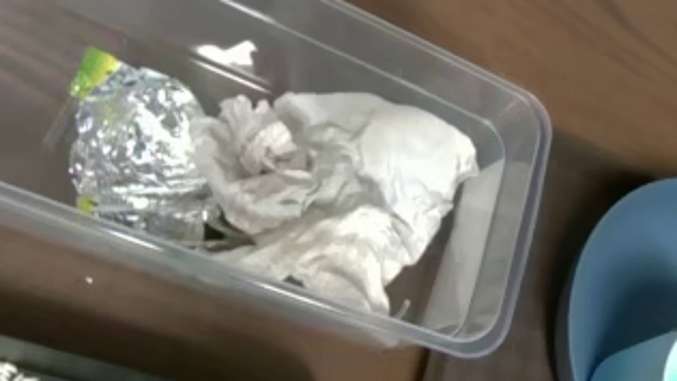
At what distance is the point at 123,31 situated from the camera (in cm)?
39.4

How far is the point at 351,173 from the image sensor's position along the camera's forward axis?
363 mm

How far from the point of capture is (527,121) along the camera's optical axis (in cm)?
33.5

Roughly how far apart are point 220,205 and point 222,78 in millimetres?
88

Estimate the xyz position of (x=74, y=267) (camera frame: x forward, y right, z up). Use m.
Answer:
(0.358, -0.121, -0.036)

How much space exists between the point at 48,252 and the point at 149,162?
0.065 meters

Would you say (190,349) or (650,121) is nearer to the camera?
(190,349)

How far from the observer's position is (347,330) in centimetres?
36.1

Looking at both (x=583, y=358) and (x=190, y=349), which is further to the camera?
(x=583, y=358)

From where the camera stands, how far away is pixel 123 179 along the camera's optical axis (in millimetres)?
352

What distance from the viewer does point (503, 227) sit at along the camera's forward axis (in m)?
0.330

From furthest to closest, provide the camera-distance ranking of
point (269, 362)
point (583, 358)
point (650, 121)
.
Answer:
point (650, 121)
point (583, 358)
point (269, 362)

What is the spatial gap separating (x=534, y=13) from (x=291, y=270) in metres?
0.261

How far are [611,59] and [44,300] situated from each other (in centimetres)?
38.0

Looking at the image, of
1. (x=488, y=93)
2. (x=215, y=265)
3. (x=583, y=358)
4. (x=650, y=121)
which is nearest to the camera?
(x=215, y=265)

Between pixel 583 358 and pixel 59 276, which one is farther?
pixel 583 358

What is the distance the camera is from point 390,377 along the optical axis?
0.375m

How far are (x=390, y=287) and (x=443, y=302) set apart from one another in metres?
0.036

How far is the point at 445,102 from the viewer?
354 millimetres

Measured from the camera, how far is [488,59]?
0.451 metres

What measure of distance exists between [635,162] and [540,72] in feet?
0.299

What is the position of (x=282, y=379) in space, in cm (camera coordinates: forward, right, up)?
(36.4, -2.6, -9.4)

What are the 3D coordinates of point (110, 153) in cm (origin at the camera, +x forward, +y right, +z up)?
(34.9, -10.3, 1.7)
